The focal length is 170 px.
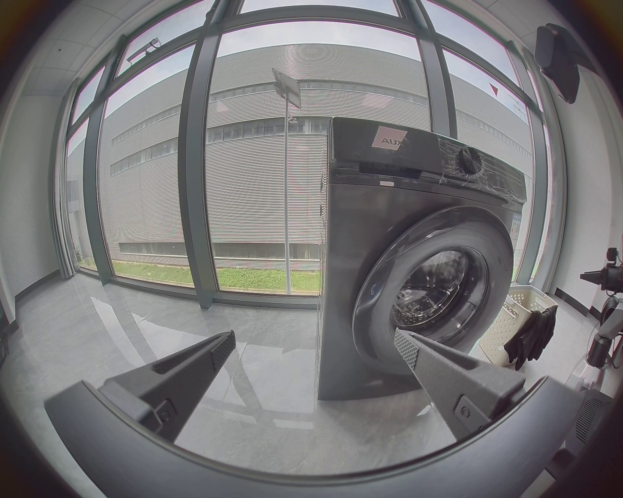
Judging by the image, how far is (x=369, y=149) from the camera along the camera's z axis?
0.825ft

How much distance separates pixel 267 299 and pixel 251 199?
653 millimetres

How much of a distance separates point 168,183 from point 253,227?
0.713m

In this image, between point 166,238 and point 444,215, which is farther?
point 166,238

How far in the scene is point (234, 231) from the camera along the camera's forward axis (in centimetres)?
101.0

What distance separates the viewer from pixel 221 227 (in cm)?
100.2

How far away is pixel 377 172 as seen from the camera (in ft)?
0.873

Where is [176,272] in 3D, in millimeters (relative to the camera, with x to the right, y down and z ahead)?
(-1049, 185, 1098)

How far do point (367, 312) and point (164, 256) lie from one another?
1.469 metres

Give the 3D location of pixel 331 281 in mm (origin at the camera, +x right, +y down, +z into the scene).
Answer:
(42, 65, 334)

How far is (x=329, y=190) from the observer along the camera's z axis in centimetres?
28.4

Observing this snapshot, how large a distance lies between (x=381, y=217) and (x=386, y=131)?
0.520 feet

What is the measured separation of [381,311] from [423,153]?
0.321m

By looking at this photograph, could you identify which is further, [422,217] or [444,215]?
[422,217]

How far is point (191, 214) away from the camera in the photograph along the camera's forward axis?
0.840 m

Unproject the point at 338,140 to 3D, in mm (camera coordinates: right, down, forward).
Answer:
(48, -185, 255)

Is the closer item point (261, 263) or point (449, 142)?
point (449, 142)

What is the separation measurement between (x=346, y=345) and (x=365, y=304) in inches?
6.07

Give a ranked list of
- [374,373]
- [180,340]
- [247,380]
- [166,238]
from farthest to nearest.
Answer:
[166,238] > [180,340] > [247,380] > [374,373]

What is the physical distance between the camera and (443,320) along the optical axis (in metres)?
0.425

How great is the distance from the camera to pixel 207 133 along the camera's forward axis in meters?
0.822

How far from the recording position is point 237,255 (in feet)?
3.467

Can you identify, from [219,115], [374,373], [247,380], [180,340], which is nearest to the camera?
[374,373]
